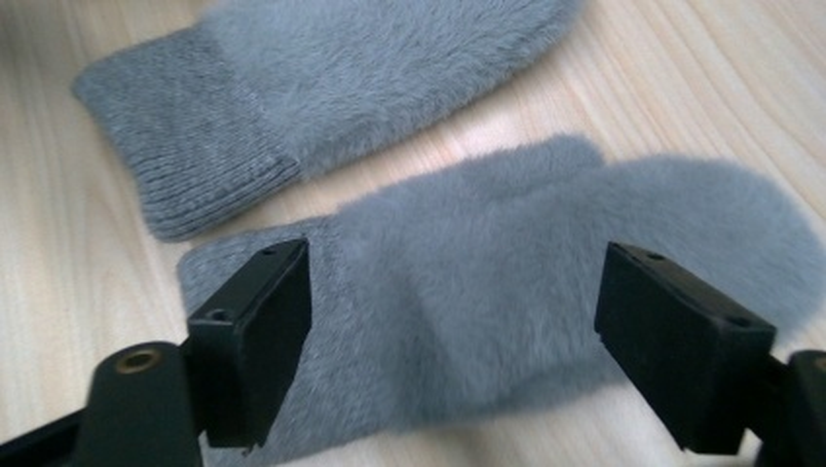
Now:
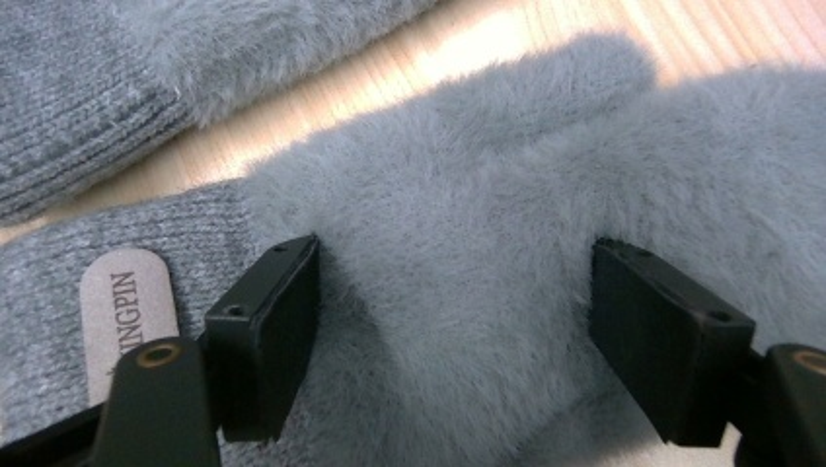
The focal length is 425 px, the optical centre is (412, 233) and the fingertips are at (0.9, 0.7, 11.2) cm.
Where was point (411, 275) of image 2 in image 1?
[445, 269]
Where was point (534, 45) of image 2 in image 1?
[527, 137]
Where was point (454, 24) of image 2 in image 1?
[473, 120]
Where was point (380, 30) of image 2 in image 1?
[426, 124]
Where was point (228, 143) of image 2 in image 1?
[317, 192]
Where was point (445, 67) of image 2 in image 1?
[467, 148]
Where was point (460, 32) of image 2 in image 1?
[477, 125]
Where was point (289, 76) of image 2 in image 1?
[365, 151]
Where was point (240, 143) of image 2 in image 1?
[326, 193]
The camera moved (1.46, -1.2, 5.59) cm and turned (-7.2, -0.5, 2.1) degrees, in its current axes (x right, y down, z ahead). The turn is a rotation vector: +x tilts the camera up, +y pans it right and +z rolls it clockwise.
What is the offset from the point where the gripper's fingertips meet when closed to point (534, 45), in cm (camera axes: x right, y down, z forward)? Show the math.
Match in image 1: (527, 137)
Lens distortion: small
With the camera's turn undone = (527, 137) rotated by (7.2, 0.5, -2.1) degrees = (531, 74)
Disparity in y = 74 - 45 = 29 px
Pixels from centre = 74 - 233 = -159 px
Depth = (focal length * move down - pixels from centre * move ahead) / disparity = (425 * (-1.2) - (-159) * 5.59) / 29 = (-510 - (-888.81)) / 29 = 378.81 / 29 = 13.1 cm
Right of the camera = (x - centre x) * depth / focal length = (534 - 412) * 13.1 / 425 = 3.8 cm
Down from the camera = (y - centre y) * depth / focal length = (45 - 233) * 13.1 / 425 = -5.8 cm
From the fingertips = (right, down, depth) - fingertips = (3.8, -5.8, 13.1) - (0.9, 0.7, 11.2) = (2.9, -6.5, 1.9) cm
Between the fingers? no
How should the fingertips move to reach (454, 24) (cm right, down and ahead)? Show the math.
Match in image 1: (473, 120)
Lens distortion: small
With the camera's turn undone = (473, 120) rotated by (7.2, 0.5, -2.1) degrees = (474, 58)
Disparity in y = 58 - 24 = 34 px
Pixels from centre = 58 - 233 = -175 px
Depth = (focal length * move down - pixels from centre * move ahead) / disparity = (425 * (-1.2) - (-175) * 5.59) / 34 = (-510 - (-978.25)) / 34 = 468.25 / 34 = 13.8 cm
Right of the camera = (x - centre x) * depth / focal length = (454 - 412) * 13.8 / 425 = 1.4 cm
Down from the camera = (y - centre y) * depth / focal length = (24 - 233) * 13.8 / 425 = -6.8 cm
From the fingertips = (right, down, depth) - fingertips = (1.4, -6.8, 13.8) - (0.9, 0.7, 11.2) = (0.5, -7.5, 2.6) cm
Between the fingers? no
